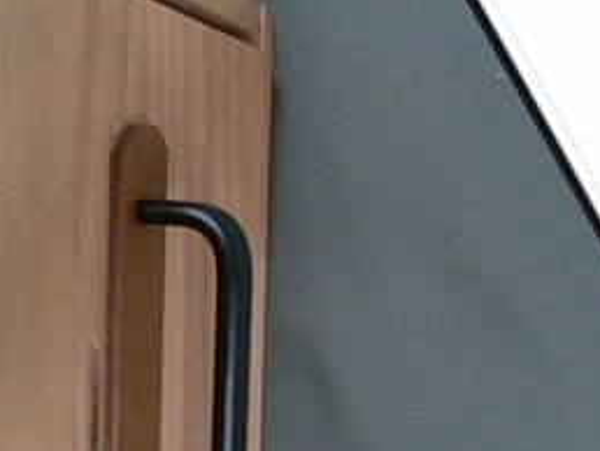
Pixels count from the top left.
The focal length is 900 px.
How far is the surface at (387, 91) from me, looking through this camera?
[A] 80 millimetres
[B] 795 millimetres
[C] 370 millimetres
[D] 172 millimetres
C
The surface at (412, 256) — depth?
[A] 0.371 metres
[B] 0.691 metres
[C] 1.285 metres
A
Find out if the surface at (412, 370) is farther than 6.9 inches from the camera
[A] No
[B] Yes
B
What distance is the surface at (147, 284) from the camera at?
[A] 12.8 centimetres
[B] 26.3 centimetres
B
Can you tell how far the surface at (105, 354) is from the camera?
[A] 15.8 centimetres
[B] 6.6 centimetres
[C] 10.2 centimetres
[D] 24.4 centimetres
D
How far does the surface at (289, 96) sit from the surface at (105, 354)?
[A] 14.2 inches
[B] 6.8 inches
B
